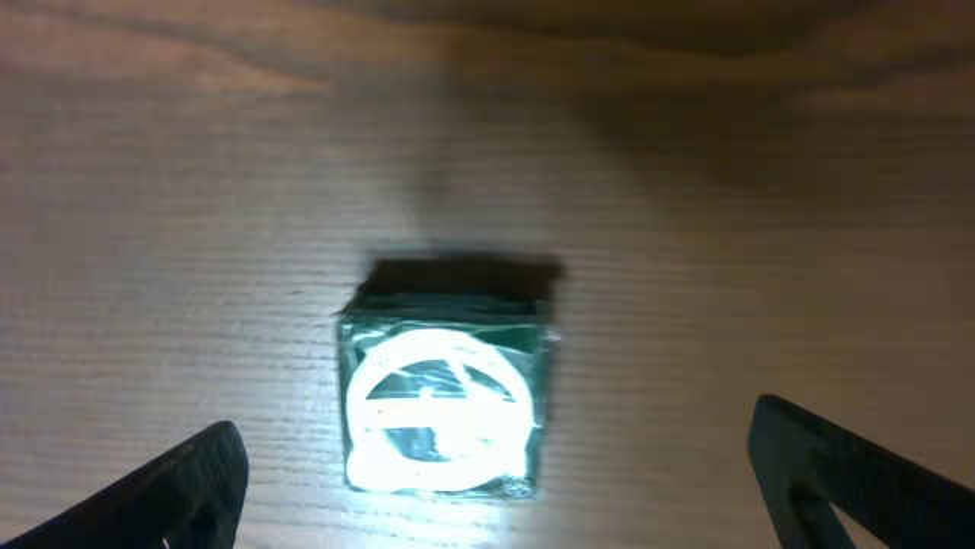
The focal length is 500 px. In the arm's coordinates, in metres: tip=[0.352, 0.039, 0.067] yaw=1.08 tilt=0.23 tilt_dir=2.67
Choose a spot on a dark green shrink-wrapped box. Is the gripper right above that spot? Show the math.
Dark green shrink-wrapped box: at (445, 319)
Going straight down, the gripper lands at: (484, 357)
Offset right in the picture ~ -0.011 m
Offset up in the picture ~ 0.011 m
Picture right, in the arm's axes = (cos(yaw), sin(yaw)) = (cos(1.08), sin(1.08)) = (0.471, 0.882)
Picture up, in the arm's axes = (-sin(yaw), cos(yaw)) = (-0.882, 0.471)
Move = offset right * picture right + offset up * picture up = -0.011 * (0.471, 0.882) + 0.011 * (-0.882, 0.471) = (-0.015, -0.005) m
New position = tip + move = (0.352, 0.039) + (-0.015, -0.005) = (0.337, 0.034) m
Length of the move = sqrt((-0.015)**2 + (-0.005)**2) = 0.016 m
Lined up (within 0.02 m)? 0.016 < 0.02, so yes
